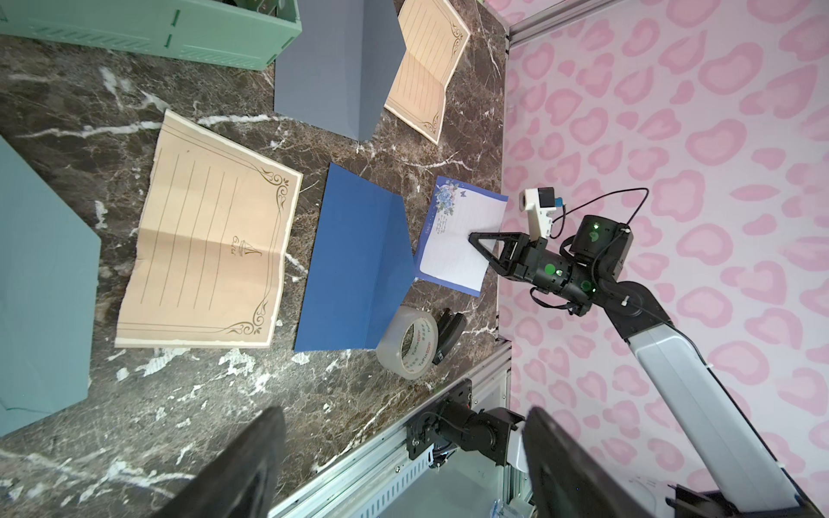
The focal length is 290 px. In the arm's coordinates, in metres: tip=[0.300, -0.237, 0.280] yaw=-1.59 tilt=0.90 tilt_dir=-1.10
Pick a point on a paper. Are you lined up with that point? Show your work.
Paper: pixel (203, 295)
Spot straight below the gripper: (198, 301)
Gap right in the image ≈ 0.004 m
Gap up in the image ≈ 0.004 m
Image right, in the arm's axes = (cos(yaw), sin(yaw)) = (cos(-1.59), sin(-1.59)) = (-0.019, -1.000)
Image up, in the arm's axes = (-sin(yaw), cos(yaw)) = (1.000, -0.019)
Move = gap right * image right + gap up * image up = 0.004 * (-0.019, -1.000) + 0.004 * (1.000, -0.019) = (0.004, -0.004) m
New position = tip + move = (0.300, -0.237) + (0.004, -0.004) = (0.304, -0.241) m
Length of the move = sqrt(0.004^2 + (-0.004)^2) = 0.006 m
Lined up (within 0.02 m)? 0.006 < 0.02, so yes
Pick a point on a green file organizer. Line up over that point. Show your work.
Green file organizer: pixel (205, 31)
Spot straight below the gripper: (198, 301)
Gap right in the image ≈ 0.004 m
Gap up in the image ≈ 0.198 m
Image right, in the arm's axes = (cos(yaw), sin(yaw)) = (cos(-1.59), sin(-1.59)) = (-0.019, -1.000)
Image up, in the arm's axes = (-sin(yaw), cos(yaw)) = (1.000, -0.019)
Move = gap right * image right + gap up * image up = 0.004 * (-0.019, -1.000) + 0.198 * (1.000, -0.019) = (0.198, -0.008) m
New position = tip + move = (0.300, -0.237) + (0.198, -0.008) = (0.498, -0.245) m
Length of the move = sqrt(0.198^2 + (-0.008)^2) = 0.198 m
Already lined up (within 0.02 m)? 0.198 >= 0.02, so no
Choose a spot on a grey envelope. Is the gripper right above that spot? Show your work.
Grey envelope: pixel (338, 65)
Spot straight below the gripper: (198, 301)
Gap right in the image ≈ 0.156 m
Gap up in the image ≈ 0.247 m
Image right, in the arm's axes = (cos(yaw), sin(yaw)) = (cos(-1.59), sin(-1.59)) = (-0.019, -1.000)
Image up, in the arm's axes = (-sin(yaw), cos(yaw)) = (1.000, -0.019)
Move = gap right * image right + gap up * image up = 0.156 * (-0.019, -1.000) + 0.247 * (1.000, -0.019) = (0.244, -0.161) m
New position = tip + move = (0.300, -0.237) + (0.244, -0.161) = (0.544, -0.398) m
Length of the move = sqrt(0.244^2 + (-0.161)^2) = 0.292 m
Lined up (within 0.02 m)? 0.292 >= 0.02, so no
